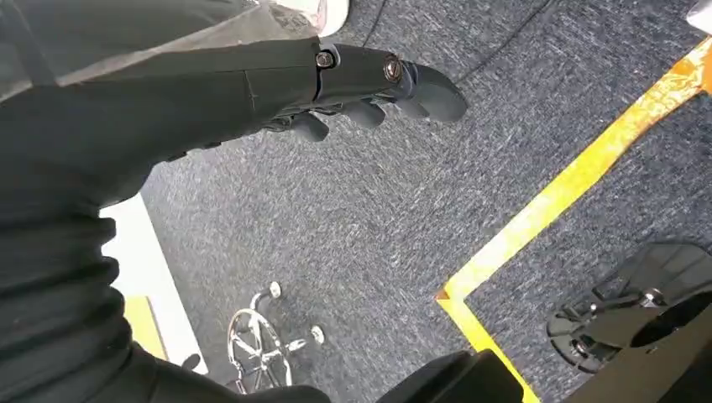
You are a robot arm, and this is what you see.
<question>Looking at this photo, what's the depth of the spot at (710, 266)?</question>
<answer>About 41.1 cm</answer>
